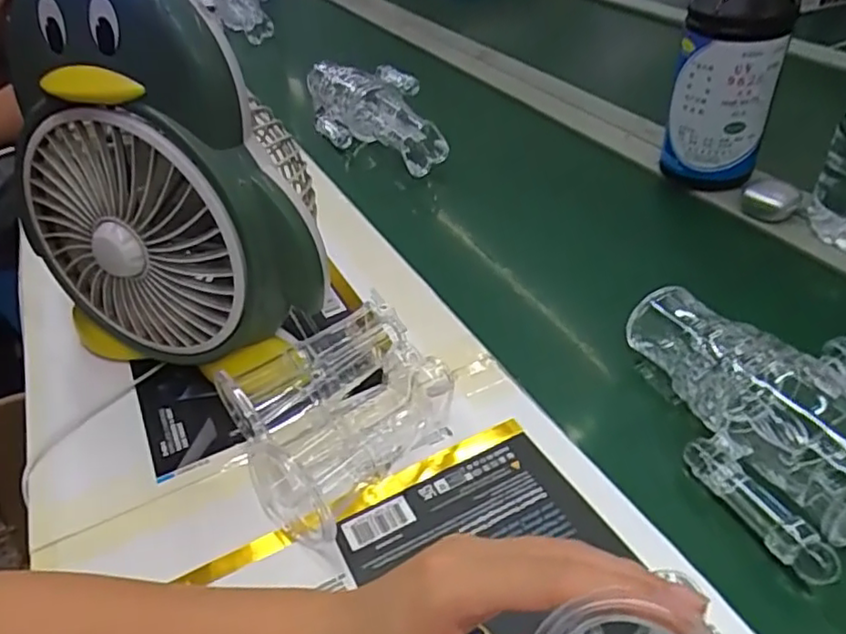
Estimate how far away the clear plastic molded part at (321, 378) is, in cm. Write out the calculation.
Endpoints: (226, 410), (403, 327)
Actual size ~ 13.7 cm
Apparent size = sqrt((403 - 226)**2 + (410 - 327)**2) = 195 px
Focal length ~ 640 px
Distance = focal length * actual size / apparent size = 640 * 13.7 / 195 = 45.0 cm
